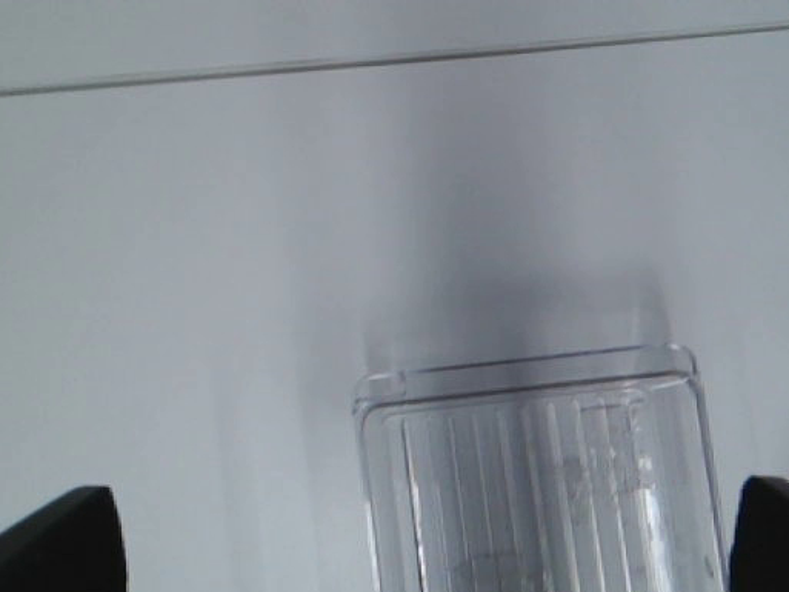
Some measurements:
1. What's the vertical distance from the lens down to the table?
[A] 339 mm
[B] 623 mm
[A]
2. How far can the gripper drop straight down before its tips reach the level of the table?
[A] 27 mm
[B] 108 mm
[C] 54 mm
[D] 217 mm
[D]
